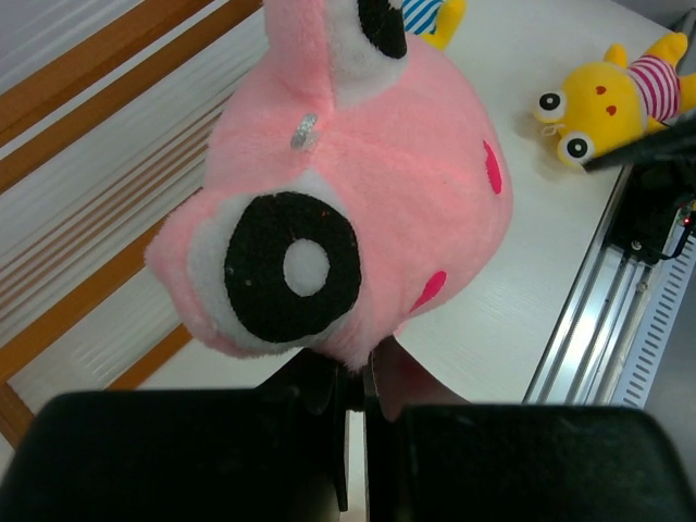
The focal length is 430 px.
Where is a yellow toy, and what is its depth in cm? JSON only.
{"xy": [610, 102], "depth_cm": 48.9}
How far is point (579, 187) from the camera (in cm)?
55.5
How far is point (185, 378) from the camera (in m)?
0.46
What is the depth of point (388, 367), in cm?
9.0
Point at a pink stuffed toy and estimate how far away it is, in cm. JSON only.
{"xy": [353, 201], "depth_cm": 8.8}
